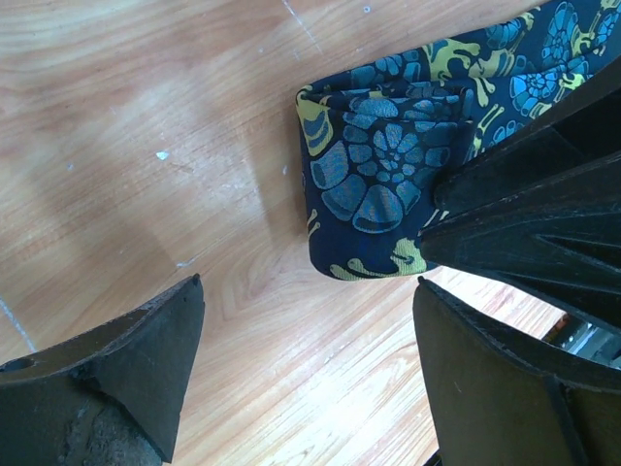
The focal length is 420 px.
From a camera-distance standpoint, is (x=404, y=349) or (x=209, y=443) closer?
(x=209, y=443)

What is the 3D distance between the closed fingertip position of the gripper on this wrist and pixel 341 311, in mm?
56

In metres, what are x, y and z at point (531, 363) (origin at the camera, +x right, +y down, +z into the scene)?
(0.041, 0.024, 0.077)

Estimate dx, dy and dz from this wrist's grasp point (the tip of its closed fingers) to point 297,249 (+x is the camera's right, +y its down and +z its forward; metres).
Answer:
(-0.005, -0.012, 0.031)

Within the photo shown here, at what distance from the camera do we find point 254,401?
0.604 ft

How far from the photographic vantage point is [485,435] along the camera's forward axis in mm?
88

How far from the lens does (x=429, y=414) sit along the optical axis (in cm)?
25.2

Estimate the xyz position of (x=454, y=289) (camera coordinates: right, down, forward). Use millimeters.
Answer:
(83, 33, 242)

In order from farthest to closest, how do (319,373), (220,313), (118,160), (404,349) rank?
(404,349) → (319,373) → (220,313) → (118,160)

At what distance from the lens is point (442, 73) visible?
19.5 cm

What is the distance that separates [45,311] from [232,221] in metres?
0.069

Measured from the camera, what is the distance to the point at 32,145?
124 millimetres

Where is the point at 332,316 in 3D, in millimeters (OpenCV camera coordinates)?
(10, 40, 198)

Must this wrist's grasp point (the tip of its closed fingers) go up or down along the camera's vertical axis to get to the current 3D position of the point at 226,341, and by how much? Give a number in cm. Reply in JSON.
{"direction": "down", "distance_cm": 2.5}

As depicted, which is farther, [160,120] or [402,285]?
[402,285]

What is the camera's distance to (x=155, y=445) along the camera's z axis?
0.102 metres

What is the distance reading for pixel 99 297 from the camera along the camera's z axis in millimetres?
143

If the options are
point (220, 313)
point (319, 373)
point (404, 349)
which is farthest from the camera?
point (404, 349)

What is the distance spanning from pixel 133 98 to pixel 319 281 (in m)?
0.105

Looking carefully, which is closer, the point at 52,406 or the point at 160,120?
the point at 52,406

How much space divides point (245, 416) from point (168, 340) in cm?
9.1

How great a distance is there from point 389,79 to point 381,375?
0.487 feet

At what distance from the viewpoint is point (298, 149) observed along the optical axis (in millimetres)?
171

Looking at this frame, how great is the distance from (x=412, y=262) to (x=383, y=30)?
4.06 inches

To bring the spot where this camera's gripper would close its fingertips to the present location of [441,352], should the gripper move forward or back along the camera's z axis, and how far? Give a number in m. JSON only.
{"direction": "back", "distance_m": 0.033}

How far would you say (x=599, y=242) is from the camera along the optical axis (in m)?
0.107

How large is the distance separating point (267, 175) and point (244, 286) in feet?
0.150
